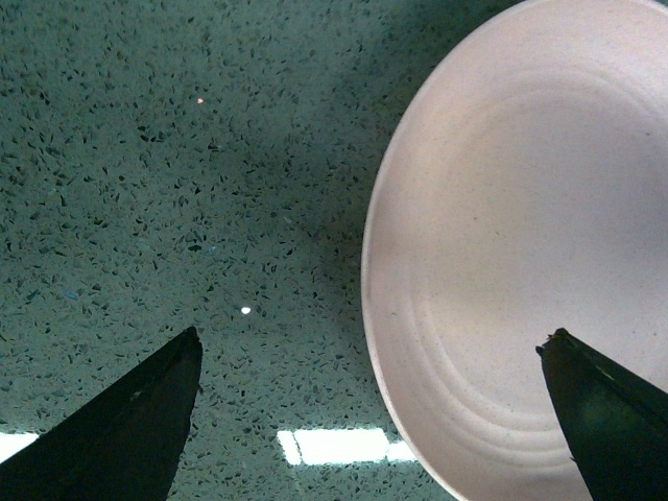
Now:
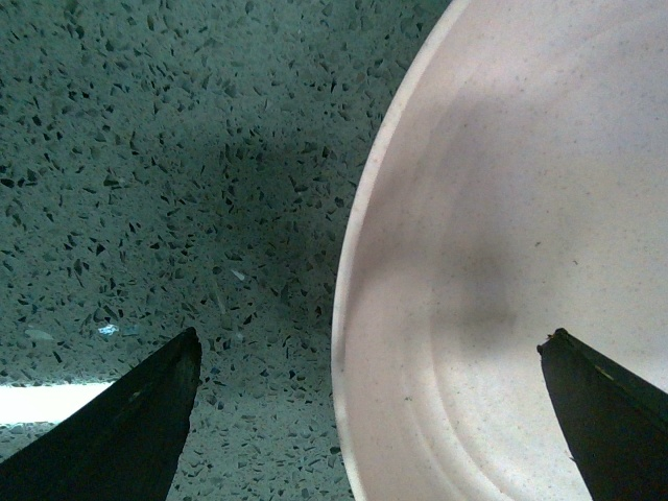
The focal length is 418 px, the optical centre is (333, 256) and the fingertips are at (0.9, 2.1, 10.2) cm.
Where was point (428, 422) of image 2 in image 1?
[406, 333]
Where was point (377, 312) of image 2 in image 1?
[381, 254]
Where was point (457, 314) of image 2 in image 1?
[426, 260]
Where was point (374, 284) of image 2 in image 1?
[380, 227]
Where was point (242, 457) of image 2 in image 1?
[274, 357]
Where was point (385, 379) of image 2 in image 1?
[381, 299]
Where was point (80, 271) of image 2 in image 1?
[182, 204]
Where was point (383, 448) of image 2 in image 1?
[382, 347]
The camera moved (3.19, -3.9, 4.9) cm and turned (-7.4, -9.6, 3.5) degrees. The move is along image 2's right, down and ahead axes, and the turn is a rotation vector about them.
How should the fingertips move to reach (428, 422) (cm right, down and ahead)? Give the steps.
Match in image 1: (406, 333)
Lens distortion: small
Corrected for the turn = (406, 333) rotated by (7.4, 9.6, -3.5) degrees = (483, 273)
Shift in y = 273 − 422 = -149 px
Pixels from centre = 273 − 256 = 17 px
Depth = (focal length × move down − pixels from centre × move ahead) ÷ shift = (418 × (-3.9) − 17 × 4.9) ÷ (-149) = (-1630.2 − 83.3) ÷ (-149) = -1713.5 ÷ (-149) = 11.5 cm
Right of the camera = (x − centre x) × depth ÷ focal length = (428 − 333) × 11.5 ÷ 418 = 2.6 cm
Down from the camera = (y − centre y) × depth ÷ focal length = (422 − 256) × 11.5 ÷ 418 = 4.6 cm
Offset = (right, down, depth) − fingertips = (2.6, 4.6, 11.5) − (0.9, 2.1, 10.2) = (1.7, 2.5, 1.3) cm
Would closing now pinch that exact spot? no
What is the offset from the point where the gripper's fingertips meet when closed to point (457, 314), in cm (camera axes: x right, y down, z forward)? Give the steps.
Match in image 1: (426, 260)
Lens distortion: small
Corrected for the turn = (426, 260) rotated by (7.4, 9.6, -3.5) degrees = (503, 196)
Shift in y = 196 − 314 = -118 px
Pixels from centre = 196 − 256 = -60 px
Depth = (focal length × move down − pixels from centre × move ahead) ÷ shift = (418 × (-3.9) − (-60) × 4.9) ÷ (-118) = (-1630.2 − (-294)) ÷ (-118) = -1336.2 ÷ (-118) = 11.3 cm
Right of the camera = (x − centre x) × depth ÷ focal length = (457 − 333) × 11.3 ÷ 418 = 3.4 cm
Down from the camera = (y − centre y) × depth ÷ focal length = (314 − 256) × 11.3 ÷ 418 = 1.6 cm
Offset = (right, down, depth) − fingertips = (3.4, 1.6, 11.3) − (0.9, 2.1, 10.2) = (2.5, -0.5, 1.1) cm
Would closing now pinch that exact spot? maybe
